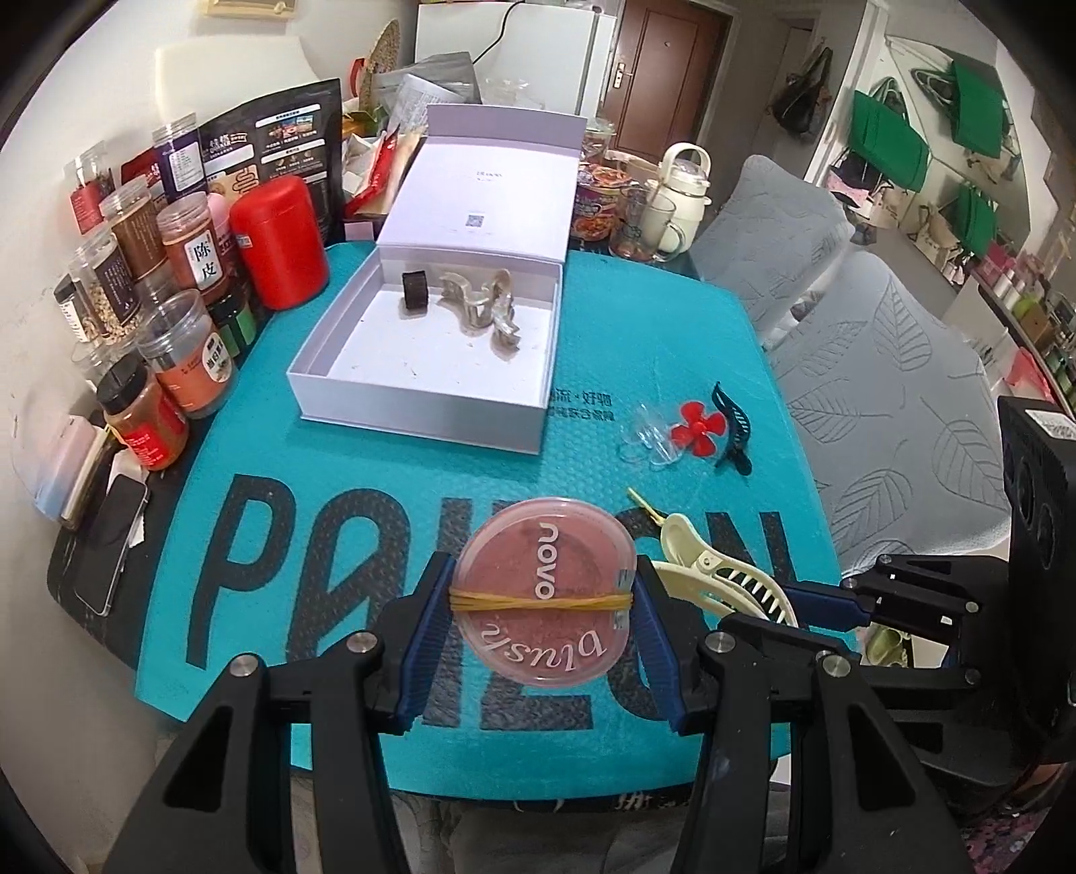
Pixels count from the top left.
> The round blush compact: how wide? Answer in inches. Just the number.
1.9
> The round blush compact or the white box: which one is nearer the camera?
round blush compact
